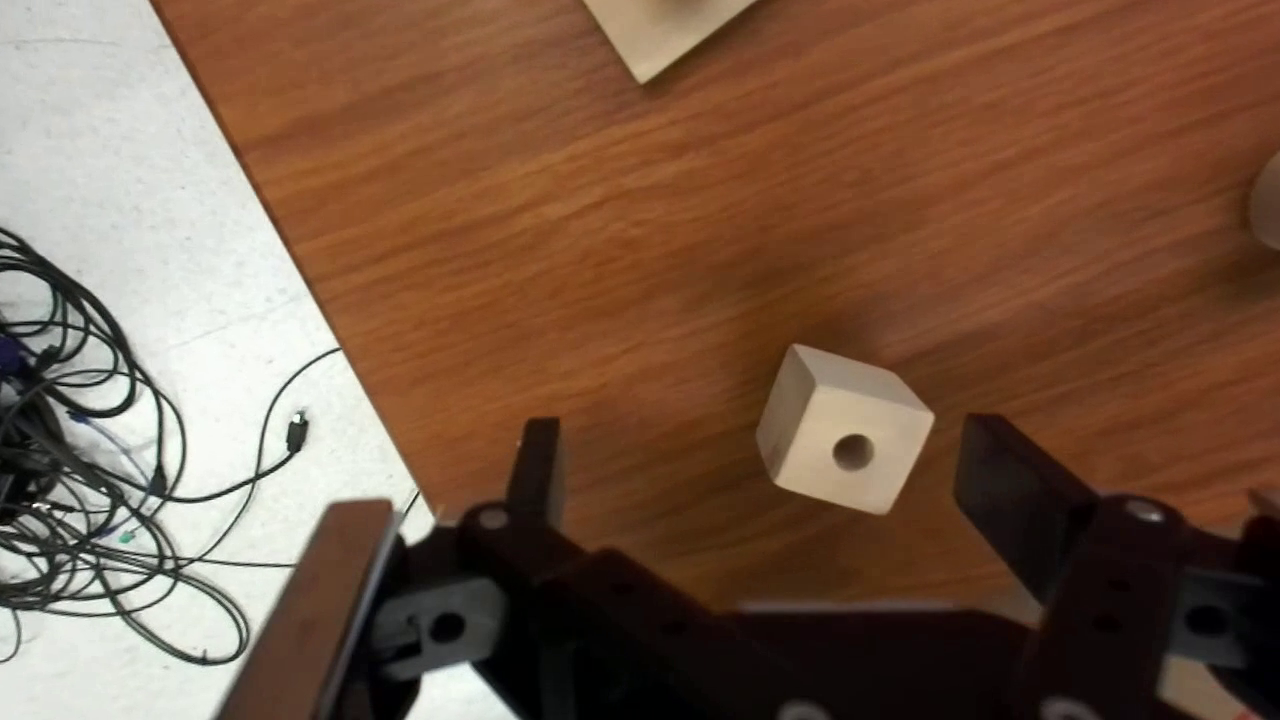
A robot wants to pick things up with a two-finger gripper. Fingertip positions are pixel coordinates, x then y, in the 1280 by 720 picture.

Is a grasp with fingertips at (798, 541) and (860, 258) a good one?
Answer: Yes

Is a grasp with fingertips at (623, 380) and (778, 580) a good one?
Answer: No

